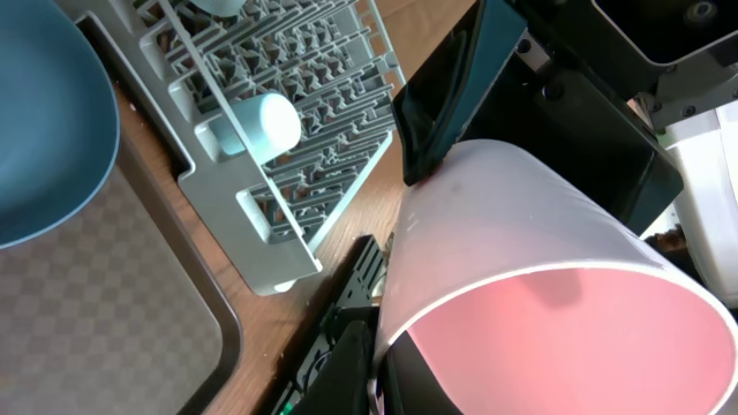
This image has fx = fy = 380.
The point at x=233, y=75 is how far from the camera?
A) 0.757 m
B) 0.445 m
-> B
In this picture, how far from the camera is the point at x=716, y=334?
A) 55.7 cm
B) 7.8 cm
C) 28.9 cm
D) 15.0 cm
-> B
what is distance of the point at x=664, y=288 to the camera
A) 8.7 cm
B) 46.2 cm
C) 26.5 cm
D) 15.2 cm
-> A
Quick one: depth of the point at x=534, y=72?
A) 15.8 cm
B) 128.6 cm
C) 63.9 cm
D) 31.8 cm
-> A
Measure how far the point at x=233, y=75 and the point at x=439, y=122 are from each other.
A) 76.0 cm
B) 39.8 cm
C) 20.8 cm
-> B
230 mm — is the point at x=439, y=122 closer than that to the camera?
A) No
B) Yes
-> B
